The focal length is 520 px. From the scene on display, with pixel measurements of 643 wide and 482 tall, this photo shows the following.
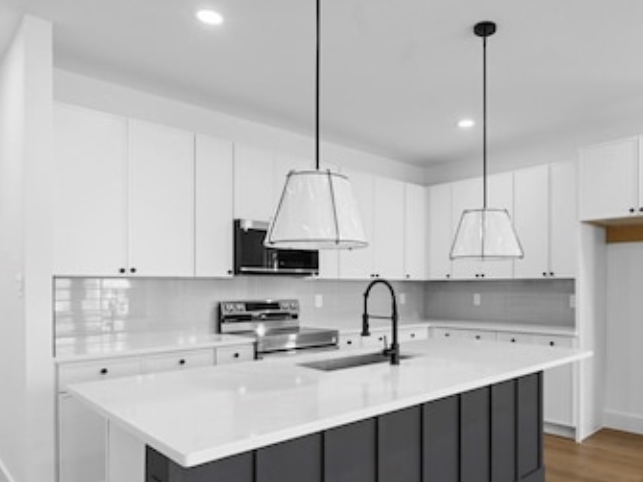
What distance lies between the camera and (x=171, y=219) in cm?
392

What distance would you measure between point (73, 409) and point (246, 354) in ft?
3.64

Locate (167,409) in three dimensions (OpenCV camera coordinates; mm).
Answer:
(-477, 550, 1735)

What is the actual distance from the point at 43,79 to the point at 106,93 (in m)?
0.89

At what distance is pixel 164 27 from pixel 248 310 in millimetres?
2251

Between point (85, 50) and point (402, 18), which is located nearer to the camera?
point (402, 18)

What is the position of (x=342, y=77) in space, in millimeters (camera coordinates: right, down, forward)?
(180, -1104, 3746)

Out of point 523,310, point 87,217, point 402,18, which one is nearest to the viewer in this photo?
point 402,18

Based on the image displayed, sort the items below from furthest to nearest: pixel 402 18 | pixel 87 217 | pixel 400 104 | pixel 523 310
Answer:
pixel 523 310 > pixel 400 104 > pixel 87 217 > pixel 402 18

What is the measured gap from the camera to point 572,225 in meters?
4.26

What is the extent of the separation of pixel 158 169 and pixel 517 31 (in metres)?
2.50

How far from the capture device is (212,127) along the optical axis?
4609 millimetres

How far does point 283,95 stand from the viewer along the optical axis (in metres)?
4.15

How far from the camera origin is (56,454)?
10.2 feet

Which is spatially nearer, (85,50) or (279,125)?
(85,50)

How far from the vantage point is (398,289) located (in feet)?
19.4

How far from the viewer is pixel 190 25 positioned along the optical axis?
10.4 feet

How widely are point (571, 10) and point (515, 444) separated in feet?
7.94

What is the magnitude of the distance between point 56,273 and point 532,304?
3.97 metres

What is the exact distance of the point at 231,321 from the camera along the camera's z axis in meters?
4.45

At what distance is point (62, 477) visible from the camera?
3109mm

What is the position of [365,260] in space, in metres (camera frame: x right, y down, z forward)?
(0.46, 0.20, 5.09)

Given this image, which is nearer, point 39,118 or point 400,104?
point 39,118
